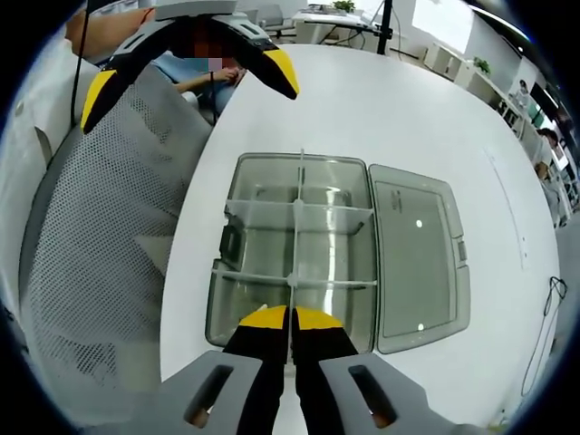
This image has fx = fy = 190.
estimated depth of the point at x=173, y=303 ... 15.7cm
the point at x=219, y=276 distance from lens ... 12.9cm
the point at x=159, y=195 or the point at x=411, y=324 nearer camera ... the point at x=411, y=324
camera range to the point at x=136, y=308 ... 13.9cm
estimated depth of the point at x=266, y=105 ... 27.3cm
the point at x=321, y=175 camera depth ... 18.2cm
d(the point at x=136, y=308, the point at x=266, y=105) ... 33.9cm
